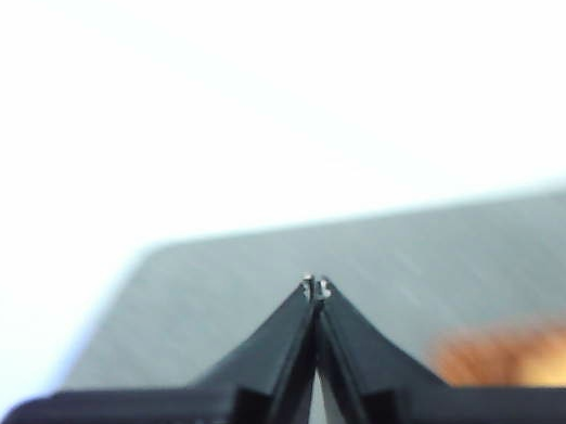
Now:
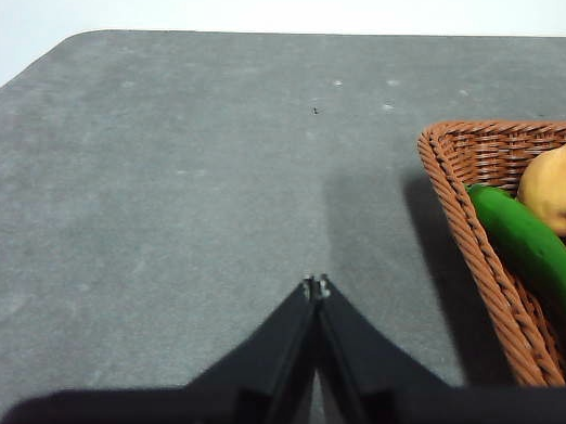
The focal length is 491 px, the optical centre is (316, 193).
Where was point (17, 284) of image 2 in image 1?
out of view
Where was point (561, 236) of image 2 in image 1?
out of view
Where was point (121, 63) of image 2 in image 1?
[174, 275]
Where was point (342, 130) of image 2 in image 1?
hidden
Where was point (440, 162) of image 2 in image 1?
hidden
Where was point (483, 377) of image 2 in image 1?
out of view
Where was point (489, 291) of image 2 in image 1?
out of view
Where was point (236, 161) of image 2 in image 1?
hidden
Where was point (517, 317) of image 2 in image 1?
out of view
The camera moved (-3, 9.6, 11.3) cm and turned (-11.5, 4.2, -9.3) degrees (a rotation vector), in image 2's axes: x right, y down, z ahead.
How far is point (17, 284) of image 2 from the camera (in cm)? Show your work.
Match in image 1: out of view, so can't triangulate
Depth by eye ≈ 29.1 cm
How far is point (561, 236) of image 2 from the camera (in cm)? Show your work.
Match in image 1: out of view, so can't triangulate
Depth by eye ≈ 30.9 cm
